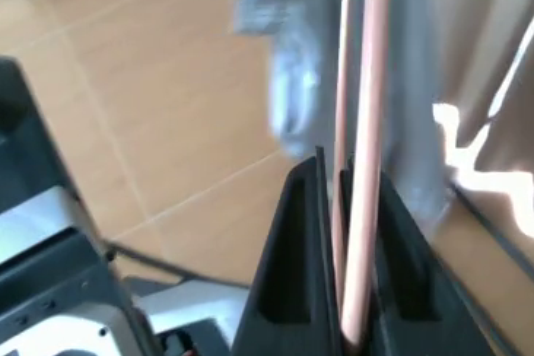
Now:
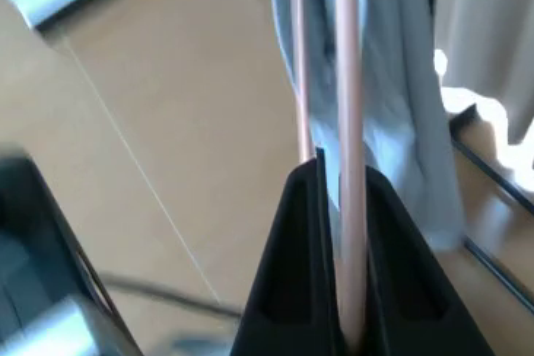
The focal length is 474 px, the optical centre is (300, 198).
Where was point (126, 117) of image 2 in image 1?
[95, 74]
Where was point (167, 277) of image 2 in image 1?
[117, 231]
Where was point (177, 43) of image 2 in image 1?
[155, 10]
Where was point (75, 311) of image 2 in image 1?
[49, 193]
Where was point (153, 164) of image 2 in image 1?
[117, 122]
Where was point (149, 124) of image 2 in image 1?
[118, 84]
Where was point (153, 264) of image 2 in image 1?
[105, 217]
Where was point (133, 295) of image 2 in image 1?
hidden
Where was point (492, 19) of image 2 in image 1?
[453, 25]
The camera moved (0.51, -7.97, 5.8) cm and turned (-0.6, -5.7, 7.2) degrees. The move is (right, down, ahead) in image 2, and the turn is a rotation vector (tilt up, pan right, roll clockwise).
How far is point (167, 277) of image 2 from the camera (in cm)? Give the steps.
Same point in image 1: (117, 231)
Lens distortion: small
Corrected for the turn = (117, 231) rotated by (0.6, 5.7, -7.2) degrees = (174, 244)
Disparity in y = 244 - 277 = -33 px
Pixels from centre = 244 - 198 = 46 px
Depth = (focal length × move down - pixels from centre × move ahead) / disparity = (474 × (-7.97) - 46 × 5.8) / (-33) = (-3777.78 - 266.8) / (-33) = -4044.58 / (-33) = 122.6 cm
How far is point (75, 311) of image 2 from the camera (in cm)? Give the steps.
Same point in image 1: (49, 193)
Lens distortion: small
Corrected for the turn = (49, 193) rotated by (0.6, 5.7, -7.2) degrees = (107, 216)
Disparity in y = 216 - 311 = -95 px
Pixels from centre = 216 - 198 = 18 px
Depth = (focal length × move down - pixels from centre × move ahead) / disparity = (474 × (-7.97) - 18 × 5.8) / (-95) = (-3777.78 - 104.4) / (-95) = -3882.18 / (-95) = 40.9 cm
